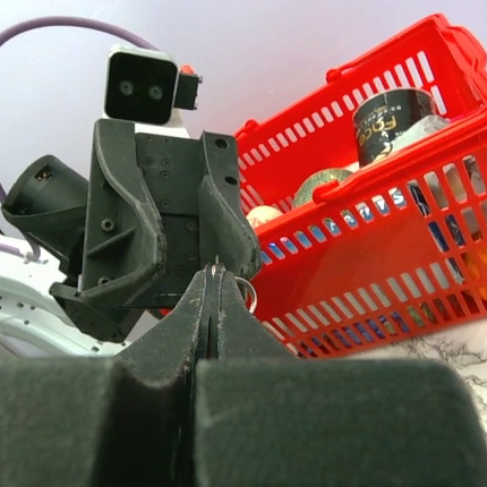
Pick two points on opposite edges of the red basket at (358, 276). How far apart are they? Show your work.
Actual span: about 36.6 cm
Opposite edges: (343, 65), (415, 335)
Apparent span = sqrt((415 - 343)^2 + (335 - 65)^2) = 279 px
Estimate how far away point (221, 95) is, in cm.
72.9
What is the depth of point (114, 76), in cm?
26.4
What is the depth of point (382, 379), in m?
0.033
